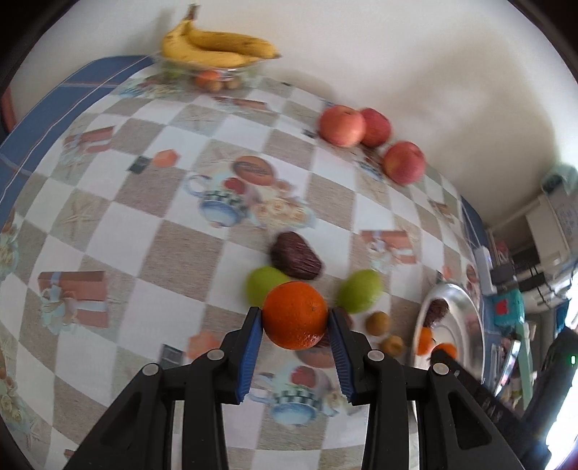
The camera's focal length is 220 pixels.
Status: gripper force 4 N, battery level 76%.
Q1. camera to the table at (119,231) distance pls
I need it in millimetres.
A1. 159 millimeters.

Q2. From this vantage point, how far off is pixel (125,243)? I need it in millimetres.
A2. 158 millimeters.

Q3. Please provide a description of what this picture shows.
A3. A dark gripper holds an orange, round fruit above a table with a checked, patterned covering, on which various other fruits are placed, including bananas in a clear bowl.

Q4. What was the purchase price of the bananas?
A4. The price of the bananas cannot be determined from the photo.

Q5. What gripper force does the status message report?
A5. 4 N

Q6. how far apart pixel (156,310) and the table at (119,231)
I need it in millimetres.
A6. 82 millimeters.

